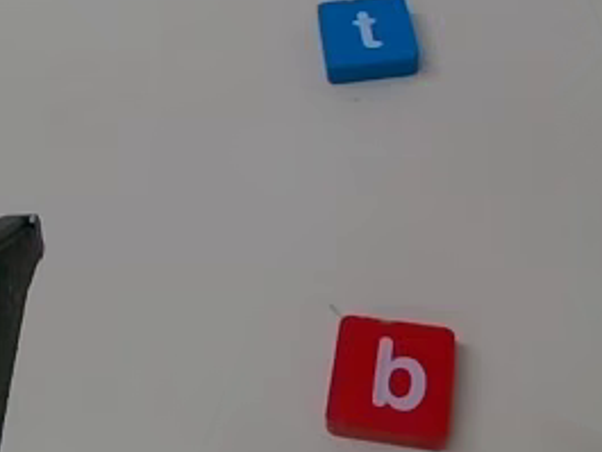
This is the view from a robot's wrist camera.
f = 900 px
Using depth, how far is the point at [378, 114] from the point at [348, 42]?
Options: 39 mm | 27 mm
27 mm
What is the Euclidean distance between the point at [466, 91] and the point at [346, 14]?
Options: 82 mm | 28 mm | 48 mm
48 mm
How far does the point at [378, 114] lie from the point of view of this shot?
Options: 494 mm | 286 mm | 165 mm
286 mm
From where this photo was taken, how far away is the point at [348, 42]?
Options: 291 mm | 179 mm
291 mm
Does the gap between the lens and the point at [466, 91] exceed 170 mm?
Options: No | Yes
Yes
I'd like the distance from the camera to the point at [462, 62].
Options: 67 mm | 141 mm | 296 mm | 32 mm
296 mm
